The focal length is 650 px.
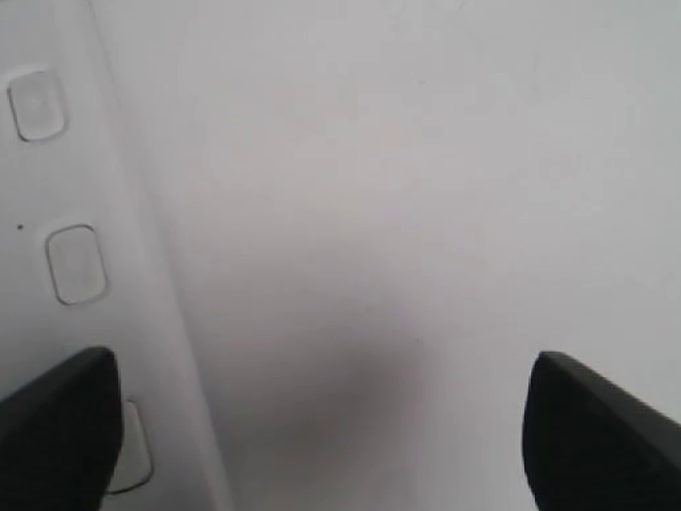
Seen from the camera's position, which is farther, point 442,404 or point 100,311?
point 442,404

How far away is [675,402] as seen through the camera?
6.81 inches

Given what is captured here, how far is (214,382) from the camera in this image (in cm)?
16.8

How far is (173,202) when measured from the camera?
0.592 ft

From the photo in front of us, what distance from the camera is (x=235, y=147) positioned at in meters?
0.186

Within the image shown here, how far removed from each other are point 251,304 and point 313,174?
41 millimetres

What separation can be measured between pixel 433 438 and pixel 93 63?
0.434 feet

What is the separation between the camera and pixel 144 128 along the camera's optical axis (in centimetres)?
18.6

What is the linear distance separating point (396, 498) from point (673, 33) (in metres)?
0.158

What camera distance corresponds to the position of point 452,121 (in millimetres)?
191

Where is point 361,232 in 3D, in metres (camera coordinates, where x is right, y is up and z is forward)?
(0.006, 0.006, 0.181)

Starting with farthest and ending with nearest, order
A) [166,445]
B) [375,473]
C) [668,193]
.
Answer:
[668,193], [375,473], [166,445]

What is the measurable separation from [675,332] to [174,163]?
14.3 cm

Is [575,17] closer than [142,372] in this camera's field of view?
No

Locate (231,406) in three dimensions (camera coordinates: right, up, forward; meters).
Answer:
(-0.028, -0.039, 0.167)

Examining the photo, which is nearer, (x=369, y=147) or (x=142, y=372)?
(x=142, y=372)

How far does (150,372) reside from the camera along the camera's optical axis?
147 mm

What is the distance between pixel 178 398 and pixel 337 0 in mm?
128

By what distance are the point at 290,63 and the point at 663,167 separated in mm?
111

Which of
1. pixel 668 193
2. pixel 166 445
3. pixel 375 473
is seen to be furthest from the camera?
pixel 668 193

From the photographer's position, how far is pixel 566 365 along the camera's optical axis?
112 mm

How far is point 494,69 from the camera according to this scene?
196mm

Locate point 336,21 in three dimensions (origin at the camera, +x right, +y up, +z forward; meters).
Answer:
(-0.001, 0.071, 0.198)
